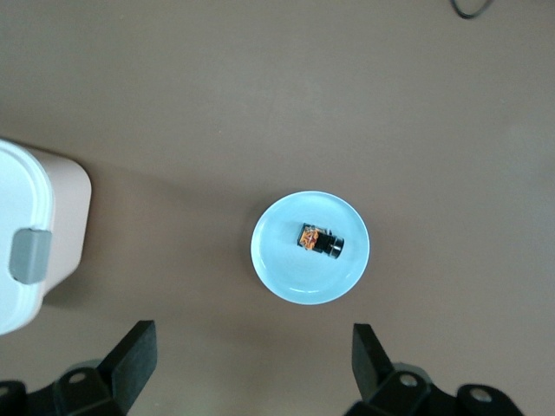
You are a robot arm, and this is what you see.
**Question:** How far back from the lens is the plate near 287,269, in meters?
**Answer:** 0.538 m.

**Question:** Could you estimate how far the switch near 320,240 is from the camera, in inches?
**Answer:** 19.6 in.

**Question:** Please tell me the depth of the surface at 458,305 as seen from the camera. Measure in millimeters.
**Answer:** 554 mm.

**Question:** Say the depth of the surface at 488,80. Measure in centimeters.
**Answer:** 48.6 cm.

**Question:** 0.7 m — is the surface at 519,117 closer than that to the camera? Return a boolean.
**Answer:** True

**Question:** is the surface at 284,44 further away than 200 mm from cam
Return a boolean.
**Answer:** True

